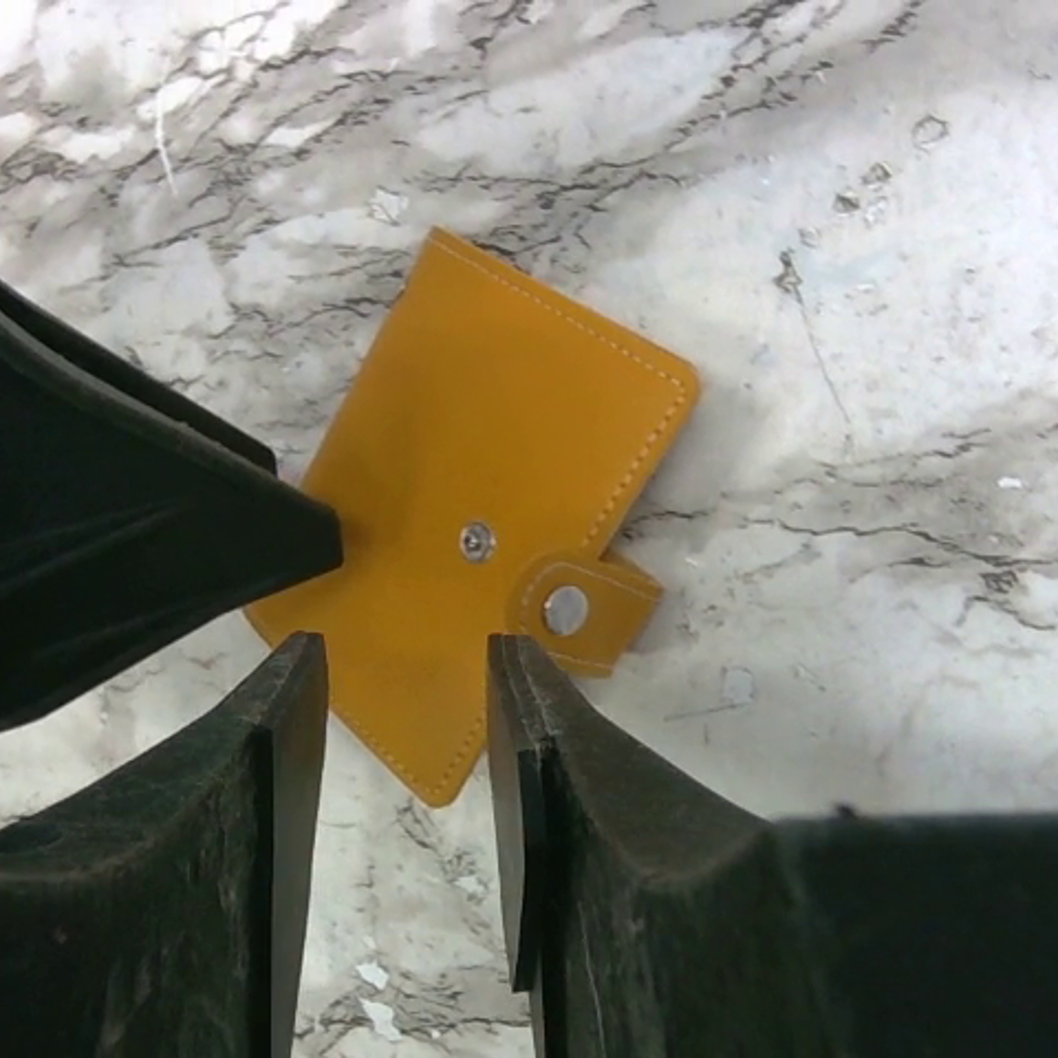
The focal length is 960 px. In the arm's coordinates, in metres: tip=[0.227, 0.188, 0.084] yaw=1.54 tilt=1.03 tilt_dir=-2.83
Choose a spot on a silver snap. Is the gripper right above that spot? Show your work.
Silver snap: pixel (565, 607)
Where the gripper would land: (577, 635)
Offset right in the picture ~ 0.008 m
Offset up in the picture ~ 0.006 m
Picture right, in the arm's axes = (cos(yaw), sin(yaw)) = (cos(1.54), sin(1.54)) = (0.031, 1.000)
Picture up, in the arm's axes = (-sin(yaw), cos(yaw)) = (-1.000, 0.031)
Move = offset right * picture right + offset up * picture up = 0.008 * (0.031, 1.000) + 0.006 * (-1.000, 0.031) = (-0.006, 0.008) m
Target = tip + move = (0.227, 0.188) + (-0.006, 0.008) = (0.221, 0.196) m
Distance to move = sqrt((-0.006)**2 + 0.008**2) = 0.010 m
Lined up (within 0.02 m)? 0.010 < 0.02, so yes
